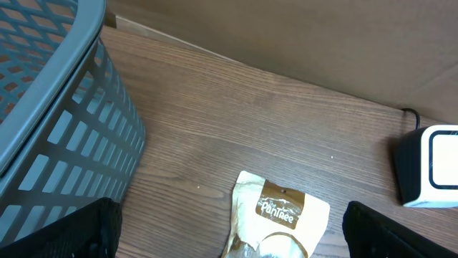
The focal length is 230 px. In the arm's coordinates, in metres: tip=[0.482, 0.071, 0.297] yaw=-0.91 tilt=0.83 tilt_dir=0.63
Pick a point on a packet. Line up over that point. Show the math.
Packet: pixel (279, 217)
Going straight down, the gripper lands at: (222, 219)
Offset right in the image ~ 0.087 m
Offset up in the image ~ 0.003 m
Image right, in the arm's axes = (cos(yaw), sin(yaw)) = (cos(-0.91), sin(-0.91)) = (0.614, -0.790)
Image up, in the arm's axes = (-sin(yaw), cos(yaw)) = (0.790, 0.614)
Move = offset right * image right + offset up * image up = 0.087 * (0.614, -0.790) + 0.003 * (0.790, 0.614) = (0.056, -0.067) m
Goal = tip + move = (0.482, 0.071) + (0.056, -0.067) = (0.538, 0.004) m
Distance to move = sqrt(0.056**2 + (-0.067)**2) = 0.087 m
Lined up to begin with (within 0.02 m)? 0.087 >= 0.02, so no
